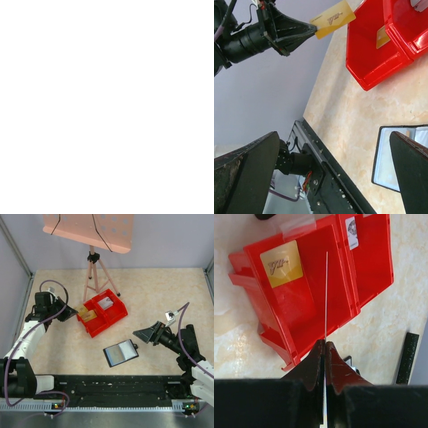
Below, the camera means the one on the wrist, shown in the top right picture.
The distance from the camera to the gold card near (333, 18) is 38.1 cm.
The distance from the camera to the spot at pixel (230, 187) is 8.4 cm.
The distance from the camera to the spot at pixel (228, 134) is 79.8 cm.
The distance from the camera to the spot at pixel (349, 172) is 41.1 cm.
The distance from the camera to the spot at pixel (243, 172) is 9.5 cm.
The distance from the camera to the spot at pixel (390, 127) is 33.2 cm.
